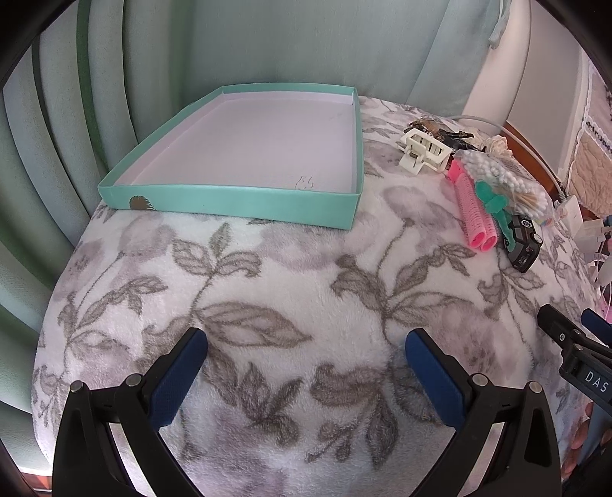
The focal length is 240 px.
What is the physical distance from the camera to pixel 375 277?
133 millimetres

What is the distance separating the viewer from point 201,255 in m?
0.140

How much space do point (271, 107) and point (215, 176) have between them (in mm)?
188

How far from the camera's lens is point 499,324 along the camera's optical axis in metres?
0.112

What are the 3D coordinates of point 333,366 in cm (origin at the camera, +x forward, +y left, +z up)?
(10.5, -1.4, -5.0)

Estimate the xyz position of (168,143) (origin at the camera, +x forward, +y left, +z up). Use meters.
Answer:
(0.232, 0.171, 0.150)

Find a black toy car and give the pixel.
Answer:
(524, 245)

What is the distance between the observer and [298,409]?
9.2cm

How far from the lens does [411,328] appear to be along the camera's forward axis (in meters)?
0.115

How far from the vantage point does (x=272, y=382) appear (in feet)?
0.326

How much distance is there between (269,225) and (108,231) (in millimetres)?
151

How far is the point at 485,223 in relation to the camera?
0.138 meters

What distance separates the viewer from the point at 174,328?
11.2cm

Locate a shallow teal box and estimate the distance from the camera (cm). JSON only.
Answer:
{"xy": [230, 201], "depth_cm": 14.3}

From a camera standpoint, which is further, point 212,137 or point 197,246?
point 212,137

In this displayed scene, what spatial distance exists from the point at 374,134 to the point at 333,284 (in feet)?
0.709

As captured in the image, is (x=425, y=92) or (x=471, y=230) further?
(x=425, y=92)

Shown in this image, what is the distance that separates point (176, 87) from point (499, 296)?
52.8 cm

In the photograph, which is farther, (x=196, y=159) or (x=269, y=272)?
(x=196, y=159)
